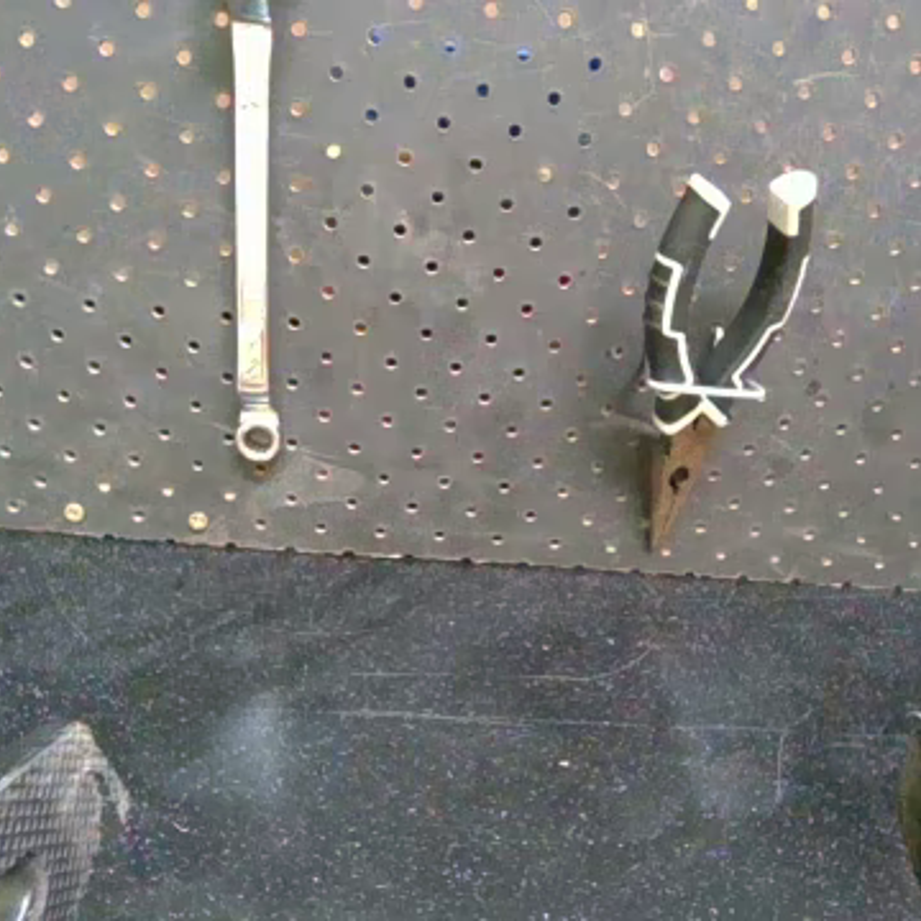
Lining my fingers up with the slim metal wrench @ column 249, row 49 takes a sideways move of 9.2 centimeters left.
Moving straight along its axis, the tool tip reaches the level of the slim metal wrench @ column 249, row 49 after 23.3 centimeters.
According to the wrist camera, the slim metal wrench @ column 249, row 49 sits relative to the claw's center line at 7.4 centimeters up.
